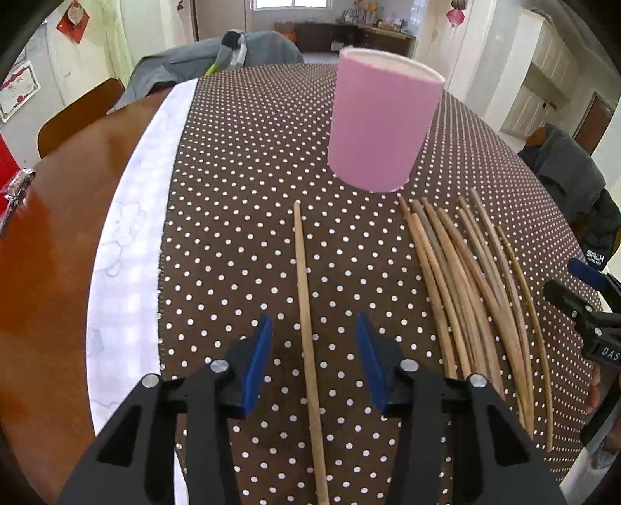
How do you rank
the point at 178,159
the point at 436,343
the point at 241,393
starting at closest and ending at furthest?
the point at 241,393, the point at 436,343, the point at 178,159

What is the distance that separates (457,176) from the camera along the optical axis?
22.2cm

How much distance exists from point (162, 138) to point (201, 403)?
0.986 feet

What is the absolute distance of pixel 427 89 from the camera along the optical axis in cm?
11.3

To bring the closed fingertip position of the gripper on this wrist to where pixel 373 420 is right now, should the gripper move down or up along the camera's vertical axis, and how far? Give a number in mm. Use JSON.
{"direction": "down", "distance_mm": 55}

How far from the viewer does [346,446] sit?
100 millimetres

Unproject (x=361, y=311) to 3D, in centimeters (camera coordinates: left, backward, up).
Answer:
(-3.0, -14.1, -3.1)

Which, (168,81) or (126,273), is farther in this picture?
(168,81)

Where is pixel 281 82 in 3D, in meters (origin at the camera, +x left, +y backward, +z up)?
(0.051, -0.321, 0.298)

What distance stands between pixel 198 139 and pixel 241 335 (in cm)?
22.1

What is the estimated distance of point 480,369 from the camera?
4.66 inches

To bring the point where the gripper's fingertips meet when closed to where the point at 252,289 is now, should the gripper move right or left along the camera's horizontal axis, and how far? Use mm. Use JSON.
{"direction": "left", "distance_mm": 36}

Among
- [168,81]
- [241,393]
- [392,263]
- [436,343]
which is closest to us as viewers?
[241,393]

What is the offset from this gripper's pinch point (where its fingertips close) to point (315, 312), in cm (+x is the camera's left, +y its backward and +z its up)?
(-0.2, -0.8, 0.3)

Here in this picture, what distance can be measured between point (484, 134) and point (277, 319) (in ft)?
1.492

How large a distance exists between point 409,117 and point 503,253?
0.476 ft

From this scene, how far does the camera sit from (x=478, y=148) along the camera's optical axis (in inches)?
10.58

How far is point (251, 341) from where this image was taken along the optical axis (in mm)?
94

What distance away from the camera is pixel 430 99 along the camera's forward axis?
0.397ft

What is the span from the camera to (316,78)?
1.111 ft

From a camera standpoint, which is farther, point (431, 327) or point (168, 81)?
point (168, 81)

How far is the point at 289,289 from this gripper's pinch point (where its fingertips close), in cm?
2.6

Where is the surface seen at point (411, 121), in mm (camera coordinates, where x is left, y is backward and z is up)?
(-69, -136, 96)

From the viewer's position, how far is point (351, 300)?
14.4 centimetres

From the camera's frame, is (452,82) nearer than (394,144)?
No

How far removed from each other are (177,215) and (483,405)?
21.8 cm
